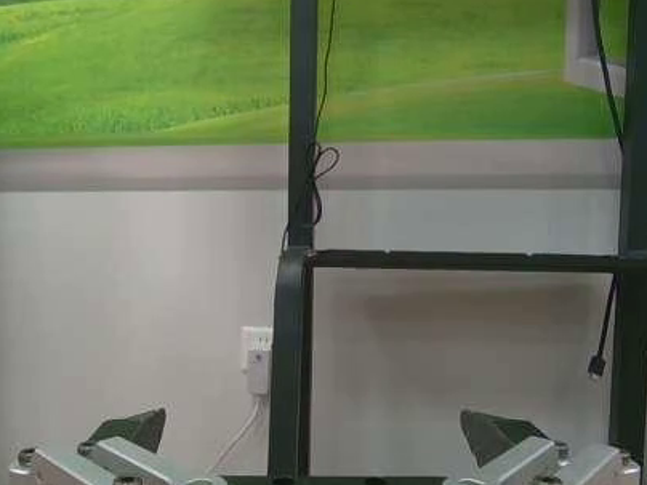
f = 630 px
Can you tell how far the point at (252, 136) is from the camera?
(a) 554.9 cm
(b) 254.6 cm
(c) 116.8 cm
Answer: (c)
How far away from the viewer does the point at (71, 418) sit?
(a) 61.7 cm
(b) 486.7 cm
(c) 244.5 cm
(d) 122.9 cm
Answer: (d)
distance from camera to the point at (196, 448)?
(a) 119.5 cm
(b) 46.7 cm
(c) 74.7 cm
(d) 29.2 cm
Answer: (a)
I'm wondering how far the point at (196, 448) is from the point at (71, 418).
(a) 27.1 cm
(b) 54.3 cm
Answer: (a)
The point at (252, 136) to the point at (250, 368), how far?
(a) 130.2 cm
(b) 62.3 cm
(c) 43.1 cm
(d) 90.1 cm
Answer: (c)
Would the point at (324, 445) be more than 53 cm from the camera in this shot?
(a) Yes
(b) No
Answer: (a)
how far between the point at (112, 111) and the point at (503, 165)
(a) 118.2 cm
(b) 73.3 cm
Answer: (b)
